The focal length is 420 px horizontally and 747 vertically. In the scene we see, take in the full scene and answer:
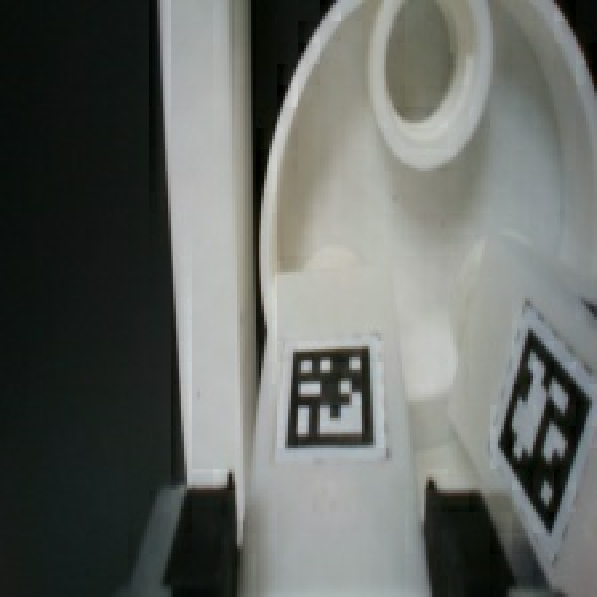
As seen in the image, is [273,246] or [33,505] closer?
[273,246]

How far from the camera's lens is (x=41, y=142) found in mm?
159

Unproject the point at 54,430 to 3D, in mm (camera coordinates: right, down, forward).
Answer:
(-107, 33, 182)

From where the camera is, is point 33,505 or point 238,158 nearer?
point 238,158

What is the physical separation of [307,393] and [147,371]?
0.107 meters

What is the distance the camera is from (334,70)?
12.9 centimetres

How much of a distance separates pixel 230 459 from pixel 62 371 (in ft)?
0.278

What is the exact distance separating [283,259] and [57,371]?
106mm

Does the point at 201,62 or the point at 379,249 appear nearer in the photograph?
the point at 201,62

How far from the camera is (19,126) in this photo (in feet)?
0.521

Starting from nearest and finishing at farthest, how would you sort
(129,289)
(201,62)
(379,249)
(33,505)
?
(201,62), (379,249), (129,289), (33,505)

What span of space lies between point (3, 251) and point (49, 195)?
0.026 m

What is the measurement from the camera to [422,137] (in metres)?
0.132

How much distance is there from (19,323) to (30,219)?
0.027 metres

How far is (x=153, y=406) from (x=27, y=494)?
0.067m

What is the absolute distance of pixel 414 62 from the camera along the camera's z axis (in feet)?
0.434

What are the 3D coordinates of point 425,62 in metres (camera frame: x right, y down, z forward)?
(0.038, -0.041, 0.132)

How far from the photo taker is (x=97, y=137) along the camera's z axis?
15.7cm

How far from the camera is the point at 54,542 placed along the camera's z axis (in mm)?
192

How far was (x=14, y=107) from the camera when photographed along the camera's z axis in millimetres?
158

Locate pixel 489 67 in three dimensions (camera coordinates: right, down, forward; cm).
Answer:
(5.5, -3.8, 12.5)

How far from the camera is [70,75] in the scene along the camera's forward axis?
15.4cm

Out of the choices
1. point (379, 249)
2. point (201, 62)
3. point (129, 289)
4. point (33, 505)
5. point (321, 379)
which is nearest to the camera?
point (321, 379)
